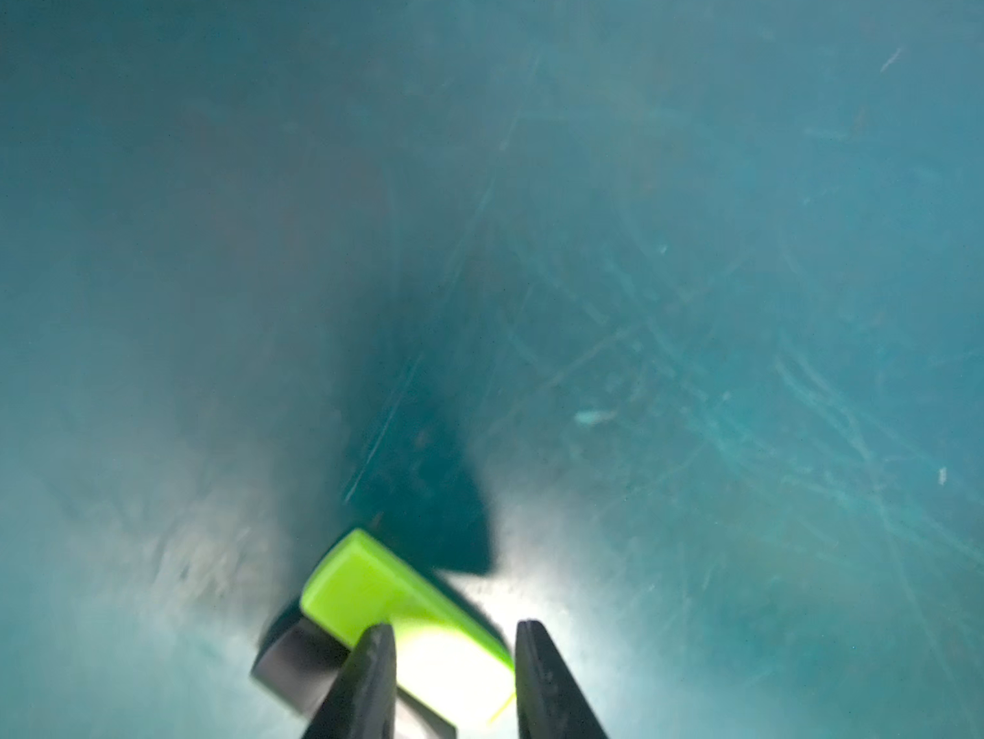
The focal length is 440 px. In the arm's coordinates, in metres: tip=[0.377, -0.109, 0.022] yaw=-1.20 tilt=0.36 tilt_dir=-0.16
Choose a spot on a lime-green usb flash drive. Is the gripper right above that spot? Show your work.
Lime-green usb flash drive: at (381, 593)
Spot straight below the gripper: (451, 581)
Offset right in the picture ≈ -0.016 m
Offset up in the picture ≈ 0.003 m
Picture right, in the arm's axes = (cos(yaw), sin(yaw)) = (cos(-1.20), sin(-1.20)) = (0.362, -0.932)
Picture up, in the arm's axes = (-sin(yaw), cos(yaw)) = (0.932, 0.362)
Move = offset right · picture right + offset up · picture up = -0.016 · (0.362, -0.932) + 0.003 · (0.932, 0.362) = (-0.003, 0.016) m
New position = tip + move = (0.377, -0.109) + (-0.003, 0.016) = (0.374, -0.093) m
Distance to move = √((-0.003)² + 0.016²) = 0.016 m
Lined up (within 0.02 m)? 0.016 < 0.02, so yes
